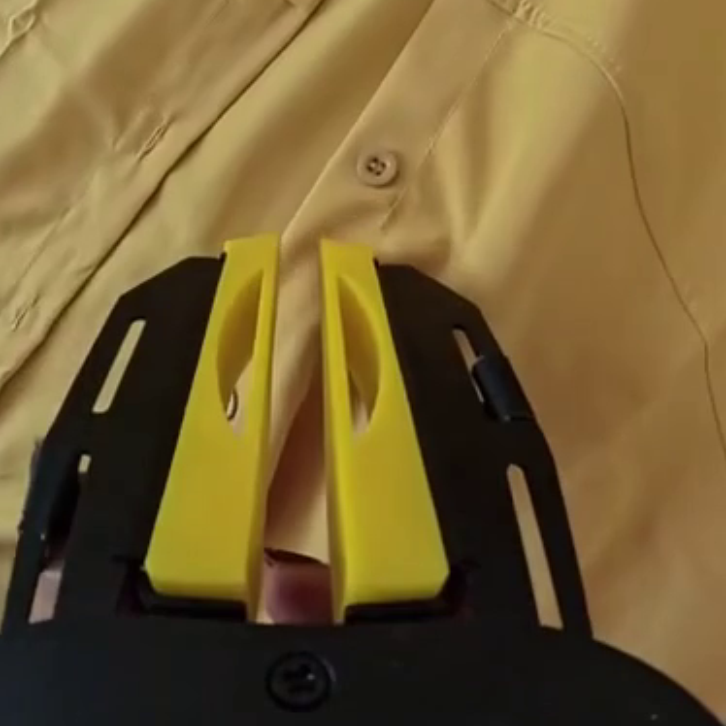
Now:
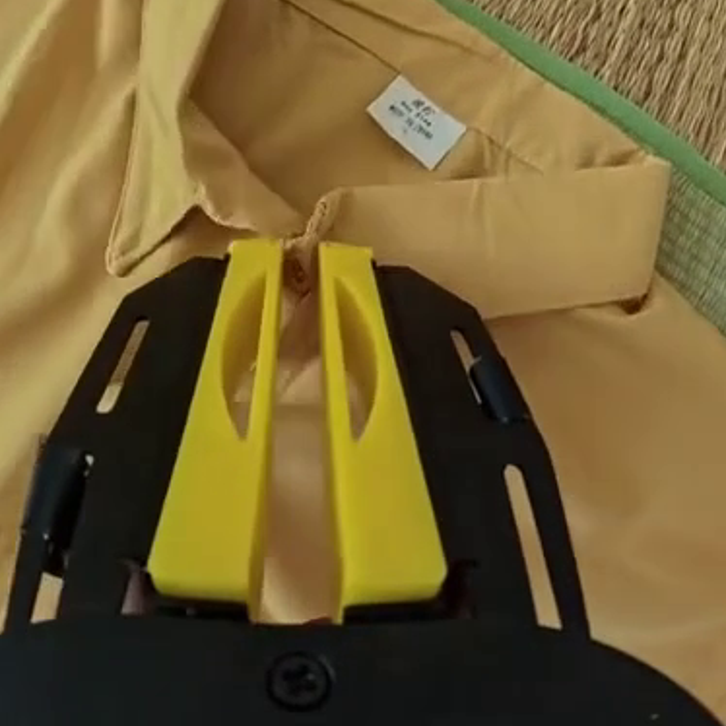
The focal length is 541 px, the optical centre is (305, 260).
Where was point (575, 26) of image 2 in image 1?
out of view
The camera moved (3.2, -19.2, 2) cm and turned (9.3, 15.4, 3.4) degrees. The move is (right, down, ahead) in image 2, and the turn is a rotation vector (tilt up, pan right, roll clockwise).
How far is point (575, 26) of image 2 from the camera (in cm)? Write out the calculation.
Same point in image 1: out of view, so can't triangulate
Depth ≈ 20.9 cm
